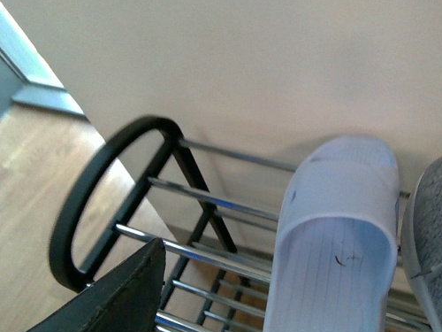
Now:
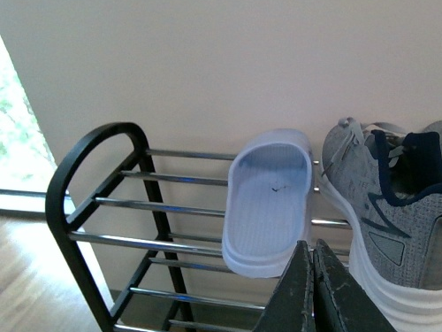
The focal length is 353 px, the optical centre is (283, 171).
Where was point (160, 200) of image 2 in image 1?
[202, 186]
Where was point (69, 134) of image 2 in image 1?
[95, 97]
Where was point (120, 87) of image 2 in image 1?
[143, 54]
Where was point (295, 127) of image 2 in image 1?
[382, 133]
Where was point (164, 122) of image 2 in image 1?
[203, 102]
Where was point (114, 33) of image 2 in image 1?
out of view
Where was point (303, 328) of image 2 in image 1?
on the gripper
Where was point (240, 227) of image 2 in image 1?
out of view
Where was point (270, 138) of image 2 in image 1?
[341, 196]
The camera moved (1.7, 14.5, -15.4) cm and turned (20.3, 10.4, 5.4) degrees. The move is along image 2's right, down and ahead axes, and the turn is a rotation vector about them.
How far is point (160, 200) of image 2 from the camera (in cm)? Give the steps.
Same point in image 1: (202, 186)
Lens distortion: small
Without the rotation = (202, 186) rotated by (-20.3, -10.4, -5.4) degrees = (128, 337)
Disparity in y = 337 - 200 = 137 px
Pixels from centre = 337 - 171 = 166 px
Depth = (focal length · move down - pixels from centre · move ahead) / disparity = (353 · 14.5 - 166 · (-15.4)) / 137 = (5118.5 - (-2556.4)) / 137 = 7674.9 / 137 = 56.0 cm
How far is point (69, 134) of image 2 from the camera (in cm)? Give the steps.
Same point in image 1: (95, 97)
Lens distortion: small
Without the rotation = (95, 97) rotated by (-20.3, -10.4, -5.4) degrees = (2, 246)
Disparity in y = 246 - 134 = 112 px
Pixels from centre = 246 - 171 = 75 px
Depth = (focal length · move down - pixels from centre · move ahead) / disparity = (353 · 14.5 - 75 · (-15.4)) / 112 = (5118.5 - (-1155)) / 112 = 6273.5 / 112 = 56.0 cm
